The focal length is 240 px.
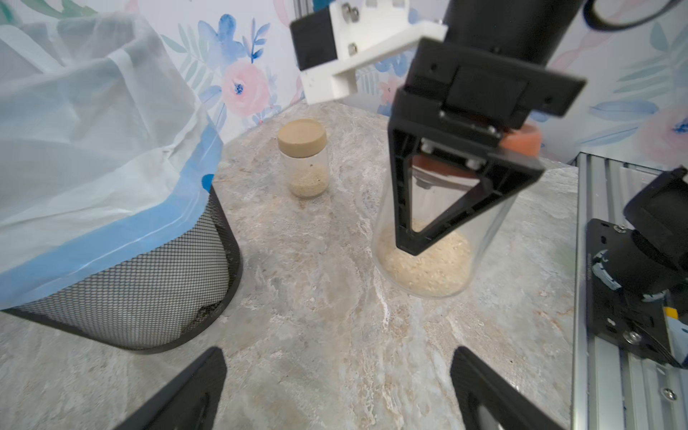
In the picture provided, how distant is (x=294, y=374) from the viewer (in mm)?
274

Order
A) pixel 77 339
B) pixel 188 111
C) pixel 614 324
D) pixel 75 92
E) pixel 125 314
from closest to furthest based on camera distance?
pixel 75 92, pixel 188 111, pixel 125 314, pixel 614 324, pixel 77 339

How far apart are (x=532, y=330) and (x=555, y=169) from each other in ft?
1.136

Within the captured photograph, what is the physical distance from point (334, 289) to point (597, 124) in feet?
1.949

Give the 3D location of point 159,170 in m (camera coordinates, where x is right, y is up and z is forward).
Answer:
(-0.116, 0.029, 0.155)

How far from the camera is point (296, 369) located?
0.275 metres

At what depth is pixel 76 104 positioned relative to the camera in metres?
0.120

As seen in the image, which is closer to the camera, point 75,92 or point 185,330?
point 75,92

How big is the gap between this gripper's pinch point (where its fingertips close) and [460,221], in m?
0.087

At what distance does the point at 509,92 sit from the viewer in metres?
0.096

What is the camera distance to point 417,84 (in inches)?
4.18

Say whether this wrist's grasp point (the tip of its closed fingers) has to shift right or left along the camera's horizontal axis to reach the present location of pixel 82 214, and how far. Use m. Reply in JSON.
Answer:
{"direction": "left", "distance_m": 0.146}

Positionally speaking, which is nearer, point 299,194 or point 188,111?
point 188,111

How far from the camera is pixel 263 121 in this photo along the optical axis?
69.2cm

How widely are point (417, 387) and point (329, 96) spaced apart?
0.280 meters

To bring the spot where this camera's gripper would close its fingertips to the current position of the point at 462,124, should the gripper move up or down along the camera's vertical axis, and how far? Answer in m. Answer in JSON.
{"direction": "up", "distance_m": 0.087}

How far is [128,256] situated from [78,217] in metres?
0.034

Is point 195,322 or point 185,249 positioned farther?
point 195,322

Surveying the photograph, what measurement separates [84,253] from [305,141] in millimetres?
283

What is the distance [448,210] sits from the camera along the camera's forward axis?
0.132m

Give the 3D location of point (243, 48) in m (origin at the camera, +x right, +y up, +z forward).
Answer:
(-0.229, 0.384, 0.577)

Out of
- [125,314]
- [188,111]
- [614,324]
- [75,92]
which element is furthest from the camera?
[614,324]

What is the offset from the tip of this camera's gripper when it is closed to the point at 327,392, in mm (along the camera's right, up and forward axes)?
(-12, -125, 166)

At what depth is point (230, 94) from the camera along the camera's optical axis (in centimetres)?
59.1

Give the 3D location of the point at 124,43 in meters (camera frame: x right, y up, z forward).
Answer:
(-0.202, 0.155, 0.226)

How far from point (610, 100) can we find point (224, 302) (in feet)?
2.400

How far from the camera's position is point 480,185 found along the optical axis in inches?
4.51
